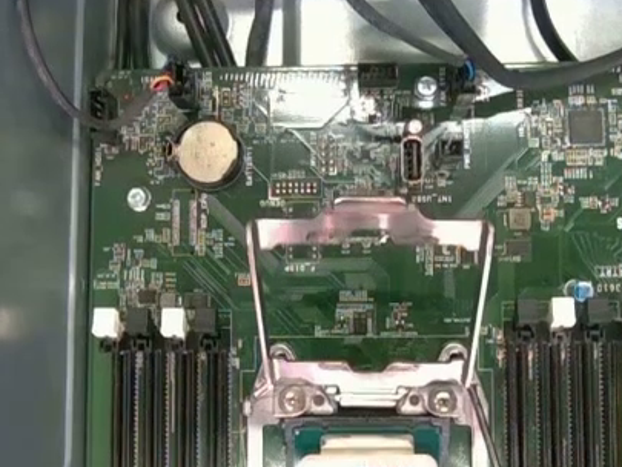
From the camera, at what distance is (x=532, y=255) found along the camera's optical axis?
0.626ft

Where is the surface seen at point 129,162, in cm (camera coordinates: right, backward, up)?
(-5.9, -20.6, 2.3)

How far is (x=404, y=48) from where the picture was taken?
214 millimetres

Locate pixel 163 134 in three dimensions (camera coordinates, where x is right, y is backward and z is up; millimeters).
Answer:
(-48, -206, 33)

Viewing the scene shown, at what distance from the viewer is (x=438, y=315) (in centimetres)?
19.1

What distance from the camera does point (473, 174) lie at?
0.642ft

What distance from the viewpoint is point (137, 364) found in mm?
194

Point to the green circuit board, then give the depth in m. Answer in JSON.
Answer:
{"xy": [599, 192], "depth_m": 0.191}

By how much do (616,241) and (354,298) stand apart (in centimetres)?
8.6

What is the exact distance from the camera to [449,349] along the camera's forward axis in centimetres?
18.9

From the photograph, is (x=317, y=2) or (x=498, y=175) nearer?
(x=498, y=175)

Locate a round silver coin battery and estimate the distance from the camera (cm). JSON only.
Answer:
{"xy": [208, 157], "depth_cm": 19.7}

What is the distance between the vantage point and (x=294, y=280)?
0.20m

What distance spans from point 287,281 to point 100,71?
96mm

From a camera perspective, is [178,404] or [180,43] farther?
[180,43]

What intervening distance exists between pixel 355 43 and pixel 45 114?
0.10m

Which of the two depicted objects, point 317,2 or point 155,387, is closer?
point 155,387

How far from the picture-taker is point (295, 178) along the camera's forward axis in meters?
0.20

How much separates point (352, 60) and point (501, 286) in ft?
0.31

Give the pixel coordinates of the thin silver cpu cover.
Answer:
[369,217]
